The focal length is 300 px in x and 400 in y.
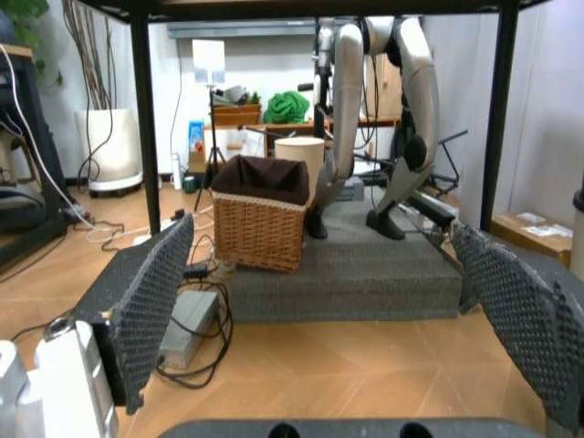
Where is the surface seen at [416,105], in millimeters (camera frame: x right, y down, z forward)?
(444, -300, 1033)

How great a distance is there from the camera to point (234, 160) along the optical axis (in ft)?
4.12

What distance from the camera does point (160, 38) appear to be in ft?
7.98

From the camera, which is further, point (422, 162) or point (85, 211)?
point (85, 211)

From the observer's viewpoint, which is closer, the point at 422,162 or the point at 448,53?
the point at 422,162

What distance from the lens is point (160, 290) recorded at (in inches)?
3.67

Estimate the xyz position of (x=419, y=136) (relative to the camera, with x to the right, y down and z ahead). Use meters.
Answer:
(0.456, -0.220, 1.040)

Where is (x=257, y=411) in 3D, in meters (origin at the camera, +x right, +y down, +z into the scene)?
(-0.078, 0.351, 0.718)

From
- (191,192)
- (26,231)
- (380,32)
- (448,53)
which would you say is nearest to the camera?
(380,32)

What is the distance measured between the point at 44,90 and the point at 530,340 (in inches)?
130.39

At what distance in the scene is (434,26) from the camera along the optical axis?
82.48 inches

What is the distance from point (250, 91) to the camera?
2.54 metres

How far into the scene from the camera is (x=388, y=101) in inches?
90.59

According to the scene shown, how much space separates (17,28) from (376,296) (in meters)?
2.88

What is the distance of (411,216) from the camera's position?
153.2cm

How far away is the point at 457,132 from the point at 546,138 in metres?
0.84

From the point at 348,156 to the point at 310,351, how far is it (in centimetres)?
50.0

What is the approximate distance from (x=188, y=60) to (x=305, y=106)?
3.360 feet

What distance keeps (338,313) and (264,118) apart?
1694mm

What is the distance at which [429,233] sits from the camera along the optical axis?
1358mm

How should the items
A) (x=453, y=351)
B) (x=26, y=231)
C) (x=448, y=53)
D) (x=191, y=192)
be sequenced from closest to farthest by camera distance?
(x=453, y=351), (x=26, y=231), (x=448, y=53), (x=191, y=192)

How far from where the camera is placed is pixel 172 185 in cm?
256.5

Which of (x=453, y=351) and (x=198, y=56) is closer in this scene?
(x=453, y=351)
